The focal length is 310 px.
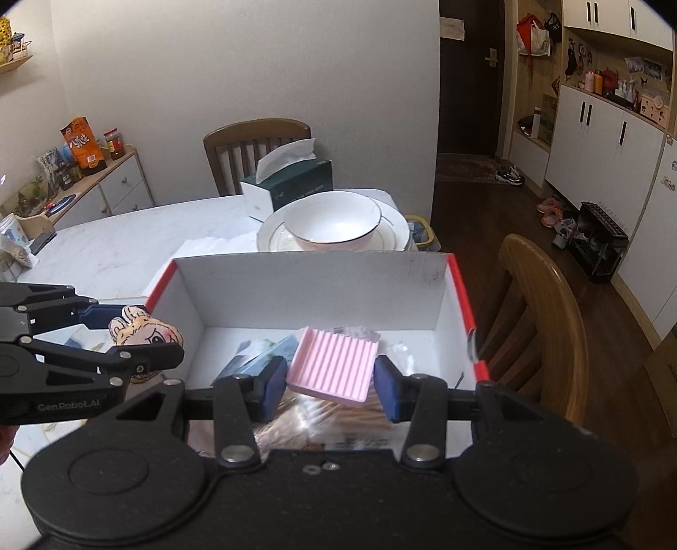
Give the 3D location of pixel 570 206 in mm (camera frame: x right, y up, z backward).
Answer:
(1732, 597, -1745)

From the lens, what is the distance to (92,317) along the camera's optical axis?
17.6 cm

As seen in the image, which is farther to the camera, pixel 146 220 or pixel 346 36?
pixel 346 36

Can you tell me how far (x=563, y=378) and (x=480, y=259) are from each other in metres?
1.446

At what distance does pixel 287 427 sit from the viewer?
0.717 feet

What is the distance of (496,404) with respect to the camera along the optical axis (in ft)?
0.246

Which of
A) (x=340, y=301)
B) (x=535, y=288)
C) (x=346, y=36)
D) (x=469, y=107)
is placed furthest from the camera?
(x=469, y=107)

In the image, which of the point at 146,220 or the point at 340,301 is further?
the point at 146,220

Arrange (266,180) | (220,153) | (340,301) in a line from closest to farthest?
1. (340,301)
2. (266,180)
3. (220,153)

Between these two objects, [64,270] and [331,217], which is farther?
[64,270]

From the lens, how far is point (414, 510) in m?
0.042

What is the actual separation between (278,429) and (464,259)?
157.1cm

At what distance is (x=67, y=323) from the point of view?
0.162 metres

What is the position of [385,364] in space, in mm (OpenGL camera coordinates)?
(22, -31, -123)

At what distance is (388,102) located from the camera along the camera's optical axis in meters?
1.029

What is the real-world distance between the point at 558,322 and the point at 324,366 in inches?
12.94

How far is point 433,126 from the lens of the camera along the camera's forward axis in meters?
1.084

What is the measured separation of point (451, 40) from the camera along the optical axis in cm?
188.0

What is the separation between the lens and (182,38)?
0.804m

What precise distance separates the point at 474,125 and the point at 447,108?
0.321 meters

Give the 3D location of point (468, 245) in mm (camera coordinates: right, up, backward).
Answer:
(774, 246, -1656)

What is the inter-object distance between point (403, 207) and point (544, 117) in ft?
5.694

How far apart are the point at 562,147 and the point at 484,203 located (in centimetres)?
77.1
